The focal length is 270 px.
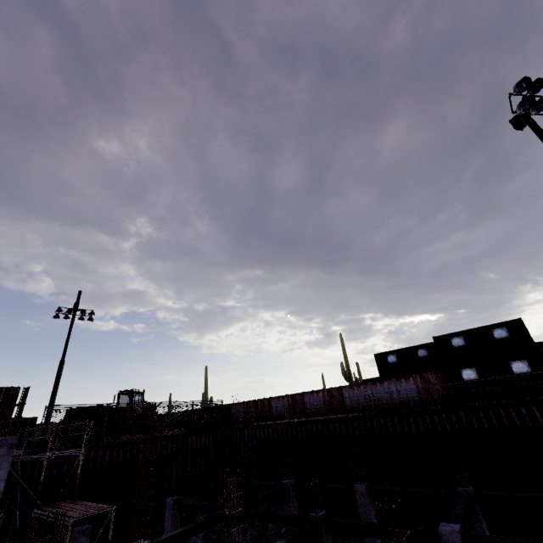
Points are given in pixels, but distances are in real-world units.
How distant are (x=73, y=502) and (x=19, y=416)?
654 centimetres

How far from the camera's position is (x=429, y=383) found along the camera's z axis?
2028 centimetres

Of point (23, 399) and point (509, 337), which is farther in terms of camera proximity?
point (509, 337)

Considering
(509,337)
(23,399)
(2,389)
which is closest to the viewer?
(23,399)

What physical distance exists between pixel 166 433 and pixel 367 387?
17.8 metres

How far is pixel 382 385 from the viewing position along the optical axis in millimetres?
22188

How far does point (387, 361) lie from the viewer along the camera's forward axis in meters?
27.1

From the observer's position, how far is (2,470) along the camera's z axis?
8188 mm

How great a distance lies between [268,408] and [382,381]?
1212 cm

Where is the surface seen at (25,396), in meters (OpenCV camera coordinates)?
(-8.43, 4.28, 9.29)

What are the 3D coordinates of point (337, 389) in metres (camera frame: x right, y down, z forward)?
(5.89, 10.53, 24.33)

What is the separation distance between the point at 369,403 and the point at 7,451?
22.0 meters

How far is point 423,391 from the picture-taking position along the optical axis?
66.7ft

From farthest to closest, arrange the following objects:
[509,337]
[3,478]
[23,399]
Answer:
1. [509,337]
2. [23,399]
3. [3,478]

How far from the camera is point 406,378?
21.3 metres

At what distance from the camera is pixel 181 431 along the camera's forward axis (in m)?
26.8

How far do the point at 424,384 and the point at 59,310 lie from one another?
2943 cm

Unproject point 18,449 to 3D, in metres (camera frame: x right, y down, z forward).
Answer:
(-21.29, 14.95, 22.83)

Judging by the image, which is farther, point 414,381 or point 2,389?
point 2,389

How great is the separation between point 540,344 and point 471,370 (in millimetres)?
20852

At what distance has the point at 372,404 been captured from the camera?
2012 centimetres

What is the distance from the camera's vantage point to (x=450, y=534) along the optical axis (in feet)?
28.4

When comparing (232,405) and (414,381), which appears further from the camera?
(232,405)
